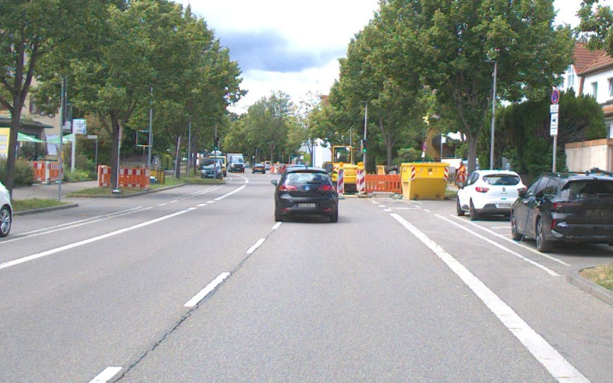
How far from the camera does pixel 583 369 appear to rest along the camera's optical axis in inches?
272

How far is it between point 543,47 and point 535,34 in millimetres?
2611

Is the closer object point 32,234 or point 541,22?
point 32,234

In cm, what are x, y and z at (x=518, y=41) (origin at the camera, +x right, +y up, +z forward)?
(977, 658, 4052)

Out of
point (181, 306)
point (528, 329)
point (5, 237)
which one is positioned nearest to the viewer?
point (528, 329)

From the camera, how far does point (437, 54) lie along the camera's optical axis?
131ft

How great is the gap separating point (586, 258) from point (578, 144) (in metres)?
26.6

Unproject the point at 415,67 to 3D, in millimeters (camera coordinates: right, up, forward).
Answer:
(4939, 5340, 40346)

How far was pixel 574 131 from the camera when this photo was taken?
42.7 m

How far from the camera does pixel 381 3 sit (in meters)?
43.6

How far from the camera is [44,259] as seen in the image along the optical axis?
14.7 metres

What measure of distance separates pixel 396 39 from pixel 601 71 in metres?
16.0

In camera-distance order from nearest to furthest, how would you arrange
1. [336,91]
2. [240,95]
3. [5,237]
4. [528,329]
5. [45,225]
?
[528,329], [5,237], [45,225], [240,95], [336,91]

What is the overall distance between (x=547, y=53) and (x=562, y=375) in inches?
1365

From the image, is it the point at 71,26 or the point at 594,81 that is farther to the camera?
the point at 594,81

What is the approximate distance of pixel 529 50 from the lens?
41.6 metres

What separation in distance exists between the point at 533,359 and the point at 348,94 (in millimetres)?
64361

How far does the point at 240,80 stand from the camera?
6598 cm

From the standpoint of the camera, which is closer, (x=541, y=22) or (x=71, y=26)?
(x=71, y=26)

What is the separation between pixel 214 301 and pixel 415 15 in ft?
107

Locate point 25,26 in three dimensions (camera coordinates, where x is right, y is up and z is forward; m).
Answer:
(-8.25, 4.64, 27.02)

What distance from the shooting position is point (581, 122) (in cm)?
4273

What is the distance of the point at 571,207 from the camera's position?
1575 centimetres
